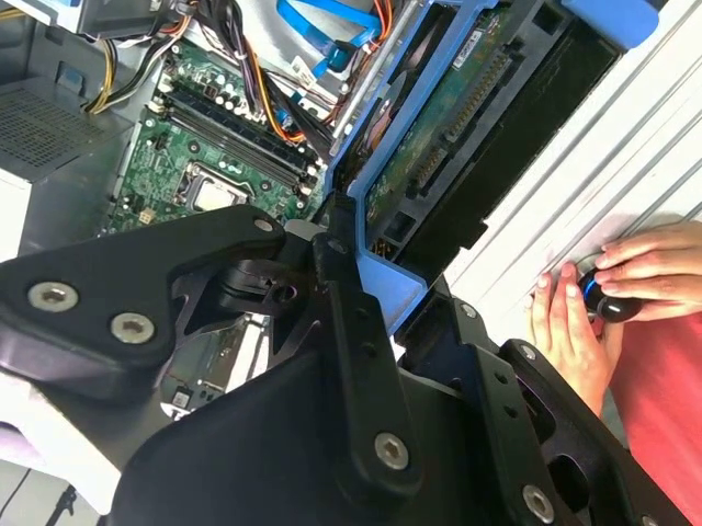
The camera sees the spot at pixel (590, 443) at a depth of 9.6cm.
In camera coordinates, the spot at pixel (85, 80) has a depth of 39.2cm.
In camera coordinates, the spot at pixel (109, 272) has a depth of 7.6cm.
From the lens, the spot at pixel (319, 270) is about 10.6cm away.
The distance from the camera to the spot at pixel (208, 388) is 41.7cm.
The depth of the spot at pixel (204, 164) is 41.7cm.
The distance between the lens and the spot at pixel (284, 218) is 43.4cm.
